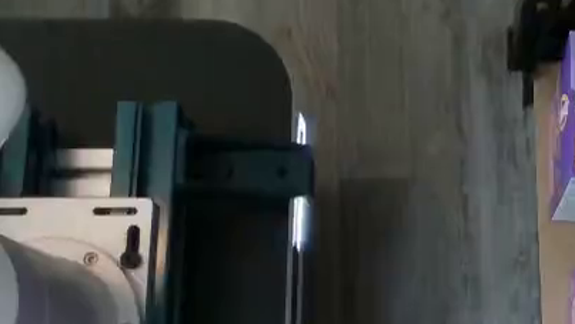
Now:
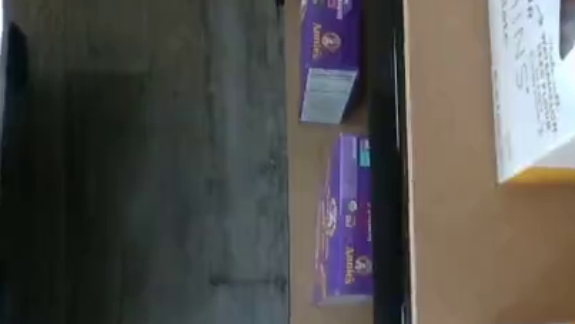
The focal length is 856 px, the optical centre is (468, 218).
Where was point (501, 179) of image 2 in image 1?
out of view
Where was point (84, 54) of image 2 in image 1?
[355, 163]
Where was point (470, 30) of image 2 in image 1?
out of view
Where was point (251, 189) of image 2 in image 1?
[503, 284]
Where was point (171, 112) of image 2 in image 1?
[430, 213]
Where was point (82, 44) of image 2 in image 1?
[353, 154]
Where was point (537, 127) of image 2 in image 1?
out of view
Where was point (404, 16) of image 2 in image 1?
out of view
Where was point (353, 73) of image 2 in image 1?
out of view
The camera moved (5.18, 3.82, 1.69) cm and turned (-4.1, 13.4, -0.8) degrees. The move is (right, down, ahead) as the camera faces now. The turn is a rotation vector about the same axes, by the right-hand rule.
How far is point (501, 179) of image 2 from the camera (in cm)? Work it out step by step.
Match in image 1: out of view, so can't triangulate
Depth ≈ 28.4 cm
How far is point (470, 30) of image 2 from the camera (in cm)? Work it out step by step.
Match in image 1: out of view, so can't triangulate
Depth ≈ 29.2 cm
